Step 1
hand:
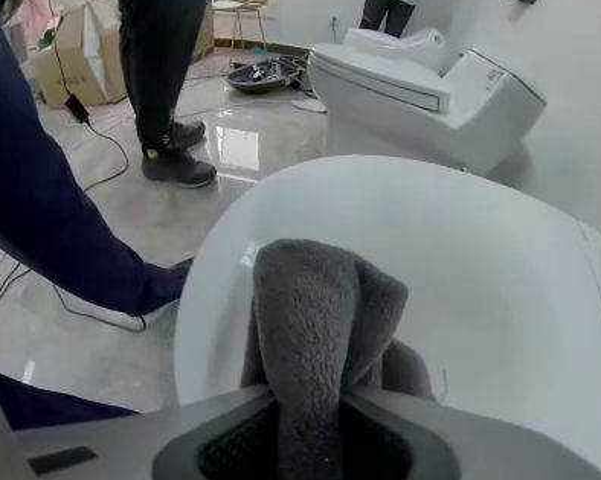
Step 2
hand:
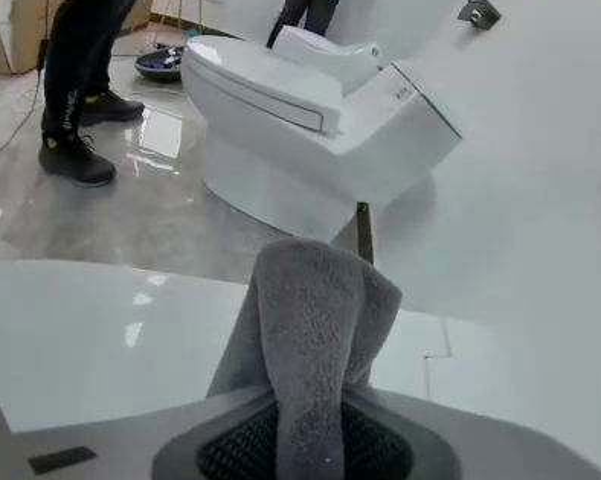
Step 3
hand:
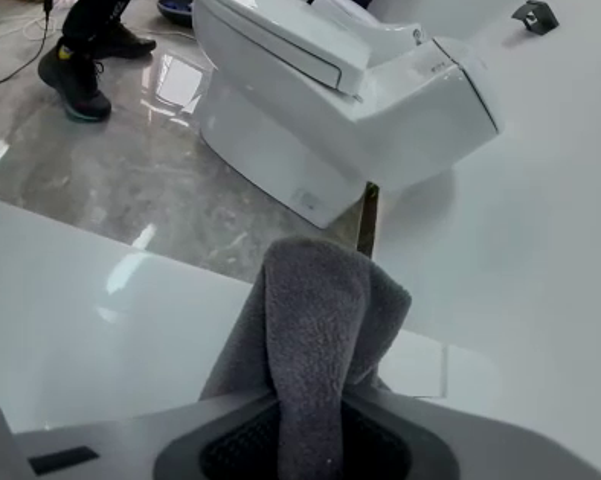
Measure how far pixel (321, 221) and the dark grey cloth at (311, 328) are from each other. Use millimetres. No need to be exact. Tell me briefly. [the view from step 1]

~121 mm

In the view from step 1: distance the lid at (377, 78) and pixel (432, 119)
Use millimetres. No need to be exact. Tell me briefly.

Roughly 199 mm in a straight line.

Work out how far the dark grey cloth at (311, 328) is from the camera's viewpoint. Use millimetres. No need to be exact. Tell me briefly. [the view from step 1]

About 88 mm.

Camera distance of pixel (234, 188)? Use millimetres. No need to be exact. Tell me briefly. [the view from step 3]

Maybe 715 mm.

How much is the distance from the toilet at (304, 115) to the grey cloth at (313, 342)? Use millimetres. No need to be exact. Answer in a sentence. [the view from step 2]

My estimate is 539 mm.

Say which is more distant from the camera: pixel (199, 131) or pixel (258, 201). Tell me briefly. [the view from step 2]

Pixel (199, 131), by depth.

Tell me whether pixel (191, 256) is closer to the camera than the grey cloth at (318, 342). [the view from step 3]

no

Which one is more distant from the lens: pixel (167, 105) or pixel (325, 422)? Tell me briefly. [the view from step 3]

Looks like pixel (167, 105).

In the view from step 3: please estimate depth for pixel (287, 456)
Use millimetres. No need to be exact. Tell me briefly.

68 mm from the camera.

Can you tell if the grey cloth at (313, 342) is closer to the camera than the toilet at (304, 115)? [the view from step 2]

yes

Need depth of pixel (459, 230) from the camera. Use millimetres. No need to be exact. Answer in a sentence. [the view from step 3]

It's roughly 515 mm from the lens.

